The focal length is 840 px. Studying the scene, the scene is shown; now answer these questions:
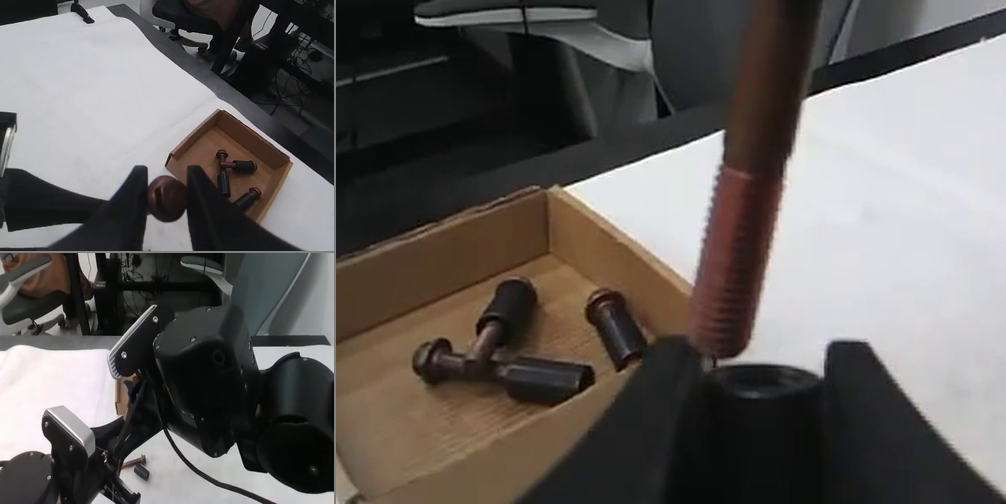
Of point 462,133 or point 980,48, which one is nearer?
point 980,48

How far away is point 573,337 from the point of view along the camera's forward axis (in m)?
0.420

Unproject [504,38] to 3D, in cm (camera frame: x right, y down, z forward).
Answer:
(-47.6, -61.6, 243.5)

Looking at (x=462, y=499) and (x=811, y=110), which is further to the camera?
(x=811, y=110)

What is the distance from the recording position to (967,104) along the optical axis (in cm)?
60.6

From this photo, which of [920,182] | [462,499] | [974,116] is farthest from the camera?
[974,116]

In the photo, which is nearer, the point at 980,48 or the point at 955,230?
the point at 955,230

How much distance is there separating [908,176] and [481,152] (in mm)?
1800

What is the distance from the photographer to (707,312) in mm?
110

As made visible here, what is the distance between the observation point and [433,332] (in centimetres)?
43.6

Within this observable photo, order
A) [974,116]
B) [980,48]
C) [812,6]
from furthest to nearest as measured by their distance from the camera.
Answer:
1. [980,48]
2. [974,116]
3. [812,6]

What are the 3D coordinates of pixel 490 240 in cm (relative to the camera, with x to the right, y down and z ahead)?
(-9.6, -0.7, 46.4)

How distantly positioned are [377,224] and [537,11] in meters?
0.759

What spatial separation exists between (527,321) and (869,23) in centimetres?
76.8

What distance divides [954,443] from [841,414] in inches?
10.44

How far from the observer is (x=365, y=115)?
2.425 m

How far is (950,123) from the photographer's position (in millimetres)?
582

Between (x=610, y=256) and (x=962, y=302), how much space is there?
0.583 ft

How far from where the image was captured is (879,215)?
1.600 ft

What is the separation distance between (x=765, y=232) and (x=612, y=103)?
1857mm

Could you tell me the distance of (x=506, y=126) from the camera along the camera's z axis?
2273 millimetres

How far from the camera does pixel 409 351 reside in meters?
0.425

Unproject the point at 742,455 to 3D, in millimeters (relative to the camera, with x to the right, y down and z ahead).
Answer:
(9, 26, 113)
